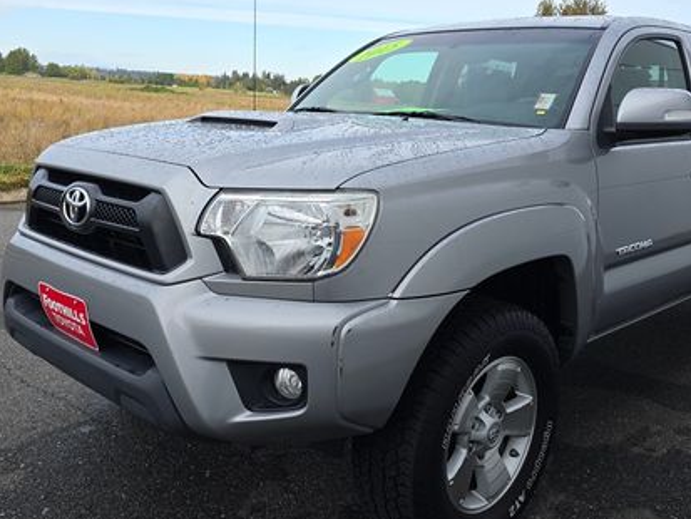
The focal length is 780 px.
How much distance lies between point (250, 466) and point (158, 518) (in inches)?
17.4

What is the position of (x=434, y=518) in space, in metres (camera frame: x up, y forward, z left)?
(-0.74, 2.26, -0.26)

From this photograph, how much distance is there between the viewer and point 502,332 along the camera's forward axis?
234cm

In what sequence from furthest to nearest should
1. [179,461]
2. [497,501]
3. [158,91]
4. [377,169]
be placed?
[158,91] → [179,461] → [497,501] → [377,169]

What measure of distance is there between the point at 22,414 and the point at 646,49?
3107mm

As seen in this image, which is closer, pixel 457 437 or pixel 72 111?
pixel 457 437

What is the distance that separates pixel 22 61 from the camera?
268 feet

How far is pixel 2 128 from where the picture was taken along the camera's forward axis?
44.3 feet

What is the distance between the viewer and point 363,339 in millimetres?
2020

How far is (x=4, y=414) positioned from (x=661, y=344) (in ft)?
11.8

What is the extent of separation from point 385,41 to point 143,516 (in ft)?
8.25

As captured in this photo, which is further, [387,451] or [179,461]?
[179,461]

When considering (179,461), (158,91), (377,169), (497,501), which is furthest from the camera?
(158,91)

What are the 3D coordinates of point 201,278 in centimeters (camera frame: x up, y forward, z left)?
(-5, 211, 38)

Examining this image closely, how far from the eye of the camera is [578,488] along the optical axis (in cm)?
290

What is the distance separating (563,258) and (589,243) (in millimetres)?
153

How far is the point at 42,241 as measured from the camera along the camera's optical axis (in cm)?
268

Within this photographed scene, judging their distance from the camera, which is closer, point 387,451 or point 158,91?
point 387,451

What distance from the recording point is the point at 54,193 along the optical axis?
8.64 feet

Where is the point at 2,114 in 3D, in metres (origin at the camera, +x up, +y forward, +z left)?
(2.93, 16.36, 6.92)

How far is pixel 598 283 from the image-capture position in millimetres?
2811

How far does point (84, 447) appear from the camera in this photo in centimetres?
318

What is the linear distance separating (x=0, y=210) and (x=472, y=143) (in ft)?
24.0
